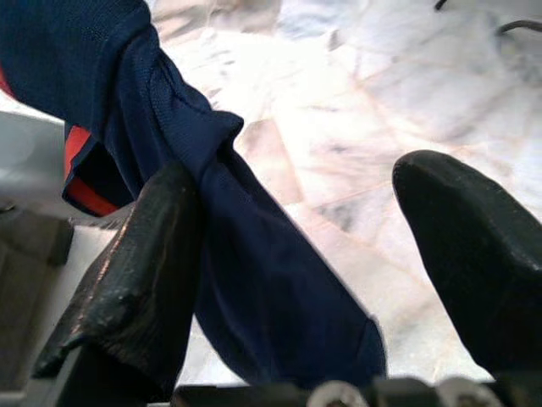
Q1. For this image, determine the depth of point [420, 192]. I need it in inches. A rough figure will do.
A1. ~3 in.

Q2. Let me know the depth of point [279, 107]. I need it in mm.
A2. ~1085 mm.

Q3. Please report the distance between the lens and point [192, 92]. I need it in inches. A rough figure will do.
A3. ~4 in.

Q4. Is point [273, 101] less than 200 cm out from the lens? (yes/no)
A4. Yes.

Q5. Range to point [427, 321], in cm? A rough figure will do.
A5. ~72 cm.

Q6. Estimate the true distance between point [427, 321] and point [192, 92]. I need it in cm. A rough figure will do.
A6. ~77 cm.

